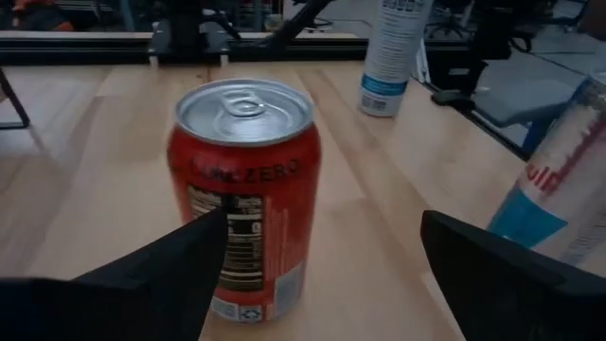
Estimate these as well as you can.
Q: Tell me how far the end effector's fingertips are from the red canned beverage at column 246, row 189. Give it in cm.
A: The red canned beverage at column 246, row 189 is located 3.3cm from the end effector's fingertips.
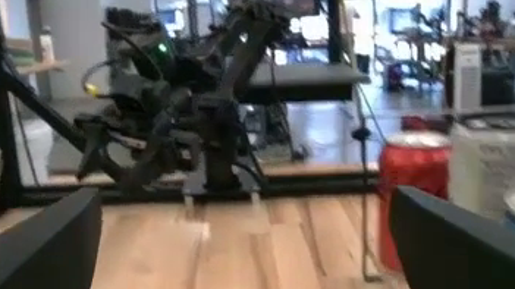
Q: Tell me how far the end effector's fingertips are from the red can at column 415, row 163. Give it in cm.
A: The red can at column 415, row 163 is located 33.4cm from the end effector's fingertips.
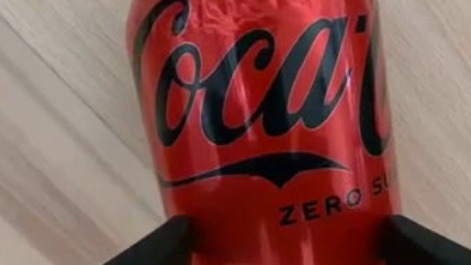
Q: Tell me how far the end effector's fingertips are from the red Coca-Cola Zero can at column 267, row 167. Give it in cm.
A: The red Coca-Cola Zero can at column 267, row 167 is located 2.0cm from the end effector's fingertips.
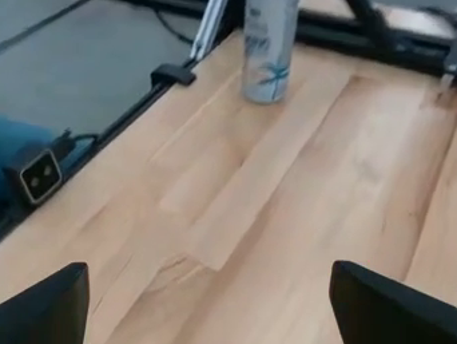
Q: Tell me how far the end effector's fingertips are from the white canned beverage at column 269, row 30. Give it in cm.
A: The white canned beverage at column 269, row 30 is located 42.8cm from the end effector's fingertips.
